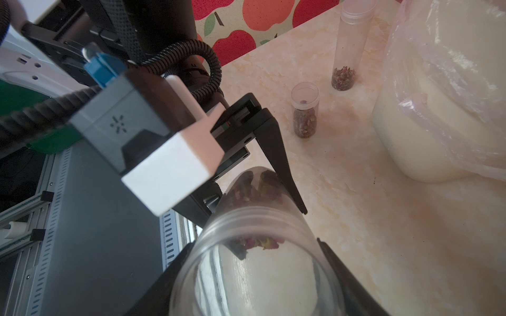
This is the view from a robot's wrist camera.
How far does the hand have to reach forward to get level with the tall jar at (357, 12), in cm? 31 cm
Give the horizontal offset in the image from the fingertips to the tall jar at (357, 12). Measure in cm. 17 cm to the right
